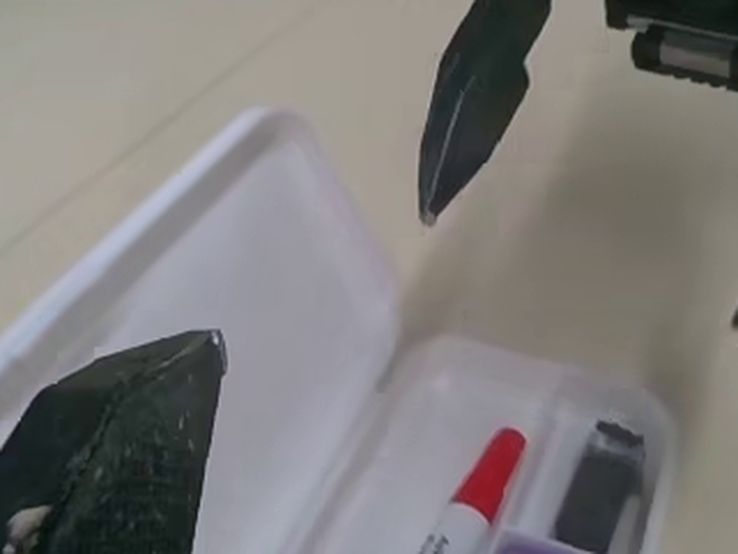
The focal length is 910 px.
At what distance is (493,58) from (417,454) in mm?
121

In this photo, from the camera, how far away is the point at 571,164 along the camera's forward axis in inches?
14.82

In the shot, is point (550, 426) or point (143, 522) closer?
point (143, 522)

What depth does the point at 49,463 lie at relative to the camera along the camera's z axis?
2.82 inches

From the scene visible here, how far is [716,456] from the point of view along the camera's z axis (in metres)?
0.26

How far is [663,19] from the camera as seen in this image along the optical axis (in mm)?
200

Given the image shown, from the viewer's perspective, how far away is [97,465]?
0.07m

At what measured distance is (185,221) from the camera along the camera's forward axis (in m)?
0.23

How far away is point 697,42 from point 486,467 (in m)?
0.13

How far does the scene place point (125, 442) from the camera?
0.08 m

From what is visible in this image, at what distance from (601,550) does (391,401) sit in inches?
3.19

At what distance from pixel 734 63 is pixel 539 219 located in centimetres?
15.7

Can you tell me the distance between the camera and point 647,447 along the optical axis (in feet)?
0.87

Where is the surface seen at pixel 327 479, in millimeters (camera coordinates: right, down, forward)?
(-11, 59, 264)

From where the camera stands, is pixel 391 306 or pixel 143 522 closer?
pixel 143 522

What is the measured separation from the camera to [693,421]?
0.27 metres

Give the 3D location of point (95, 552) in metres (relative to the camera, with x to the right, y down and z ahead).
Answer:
(-0.020, 0.021, 0.070)

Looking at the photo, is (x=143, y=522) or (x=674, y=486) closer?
(x=143, y=522)

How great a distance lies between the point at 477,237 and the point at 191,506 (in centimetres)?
26.2

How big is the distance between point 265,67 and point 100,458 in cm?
41.0

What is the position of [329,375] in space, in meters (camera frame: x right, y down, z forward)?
(-0.011, 0.029, 0.271)
